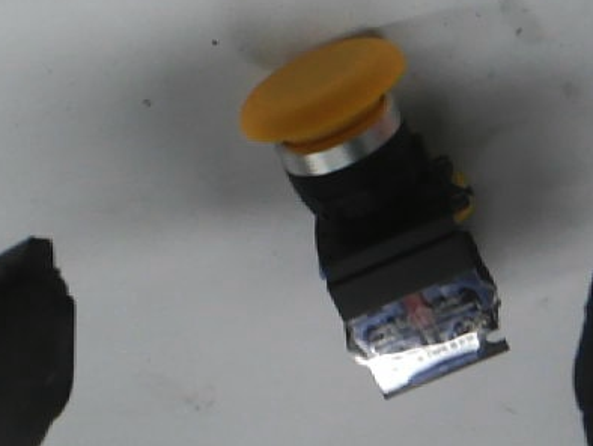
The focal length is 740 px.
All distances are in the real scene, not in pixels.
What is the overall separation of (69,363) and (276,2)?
3.89 inches

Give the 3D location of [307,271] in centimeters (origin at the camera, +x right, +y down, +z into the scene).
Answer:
(0.3, 1.3, 19.9)

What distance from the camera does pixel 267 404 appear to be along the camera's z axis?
0.216m

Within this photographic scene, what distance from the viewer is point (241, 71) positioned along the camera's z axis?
17.7 cm

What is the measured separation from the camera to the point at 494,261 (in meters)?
0.196

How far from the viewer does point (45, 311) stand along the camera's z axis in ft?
0.321

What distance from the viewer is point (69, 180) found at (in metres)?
0.190

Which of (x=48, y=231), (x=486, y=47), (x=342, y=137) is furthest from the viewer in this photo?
(x=48, y=231)

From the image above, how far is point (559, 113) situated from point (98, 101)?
0.373 feet

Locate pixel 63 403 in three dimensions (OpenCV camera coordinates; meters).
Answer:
(-0.031, 0.024, 0.106)

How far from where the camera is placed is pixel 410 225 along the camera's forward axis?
0.530 feet

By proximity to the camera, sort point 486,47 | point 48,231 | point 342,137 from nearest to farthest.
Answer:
1. point 342,137
2. point 486,47
3. point 48,231

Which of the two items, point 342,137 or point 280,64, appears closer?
point 342,137

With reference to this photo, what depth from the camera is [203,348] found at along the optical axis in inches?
8.23

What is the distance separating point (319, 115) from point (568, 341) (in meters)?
0.107

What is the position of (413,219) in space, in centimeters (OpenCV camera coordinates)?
(2.6, -0.1, 16.2)

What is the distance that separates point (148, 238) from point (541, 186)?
0.336 feet

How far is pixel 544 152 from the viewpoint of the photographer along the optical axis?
184mm

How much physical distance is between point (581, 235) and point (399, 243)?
0.199 ft

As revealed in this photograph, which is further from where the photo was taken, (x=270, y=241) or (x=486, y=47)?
(x=270, y=241)

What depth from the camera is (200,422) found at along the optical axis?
0.219 m

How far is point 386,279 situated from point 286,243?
0.039 meters

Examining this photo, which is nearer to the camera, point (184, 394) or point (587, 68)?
point (587, 68)
